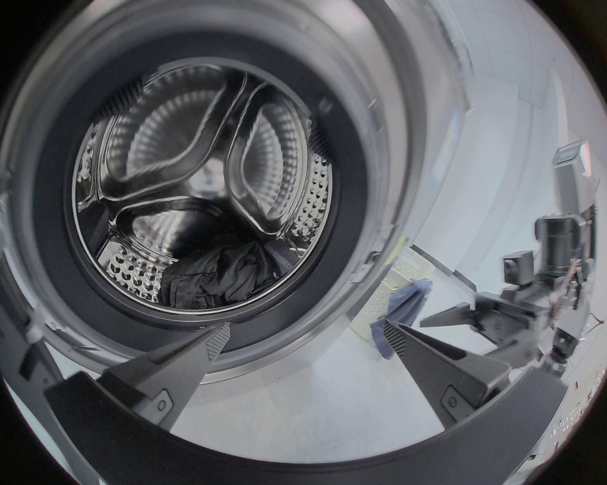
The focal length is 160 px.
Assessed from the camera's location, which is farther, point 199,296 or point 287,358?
point 287,358

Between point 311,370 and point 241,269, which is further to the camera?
point 311,370

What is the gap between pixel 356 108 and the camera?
8.4 centimetres

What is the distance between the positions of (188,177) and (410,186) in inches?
14.87

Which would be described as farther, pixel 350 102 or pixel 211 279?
pixel 211 279

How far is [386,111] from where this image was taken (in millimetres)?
101

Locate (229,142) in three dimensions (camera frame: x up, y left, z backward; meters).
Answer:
(0.197, 0.146, -0.278)

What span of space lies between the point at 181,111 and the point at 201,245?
30.4 centimetres

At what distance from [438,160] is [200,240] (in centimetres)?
49.0

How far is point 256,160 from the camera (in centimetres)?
32.5

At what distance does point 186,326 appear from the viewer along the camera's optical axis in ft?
0.597

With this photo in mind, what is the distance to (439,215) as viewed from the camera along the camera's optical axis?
1.746 metres

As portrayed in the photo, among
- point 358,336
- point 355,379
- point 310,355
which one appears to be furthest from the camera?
point 358,336

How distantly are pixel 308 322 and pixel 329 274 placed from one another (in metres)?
0.080

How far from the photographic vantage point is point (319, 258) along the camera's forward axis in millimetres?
243

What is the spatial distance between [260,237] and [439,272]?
2265 mm

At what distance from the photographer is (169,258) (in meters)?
0.332

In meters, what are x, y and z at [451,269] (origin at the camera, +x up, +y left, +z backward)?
(-0.358, -1.916, -1.653)

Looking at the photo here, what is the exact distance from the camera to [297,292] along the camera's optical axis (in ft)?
0.803

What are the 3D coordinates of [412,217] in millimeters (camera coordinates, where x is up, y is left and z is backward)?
(35, -158, -210)

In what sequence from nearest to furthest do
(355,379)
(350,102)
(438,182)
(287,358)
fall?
1. (350,102)
2. (438,182)
3. (287,358)
4. (355,379)

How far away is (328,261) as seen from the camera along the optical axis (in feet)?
0.732

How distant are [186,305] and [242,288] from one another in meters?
0.099
